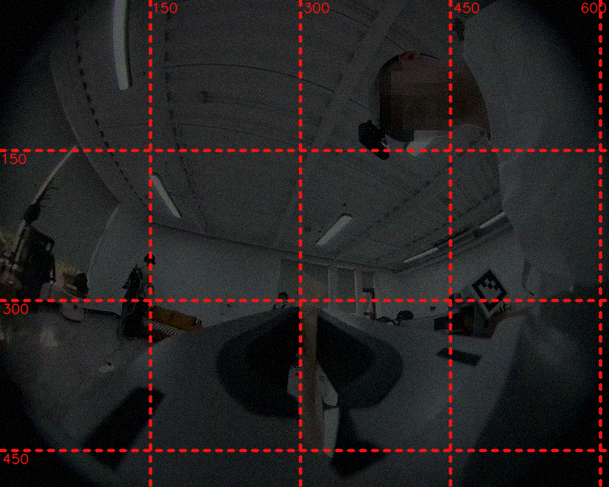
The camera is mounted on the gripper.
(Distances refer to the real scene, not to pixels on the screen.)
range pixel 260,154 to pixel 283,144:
0.34 m
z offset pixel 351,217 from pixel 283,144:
0.68 m
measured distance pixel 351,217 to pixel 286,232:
1.68 m
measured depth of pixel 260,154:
1.63 m
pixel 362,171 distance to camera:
1.78 m
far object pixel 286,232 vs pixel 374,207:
pixel 286,232
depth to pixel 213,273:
3.09 m
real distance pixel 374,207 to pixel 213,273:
3.79 m
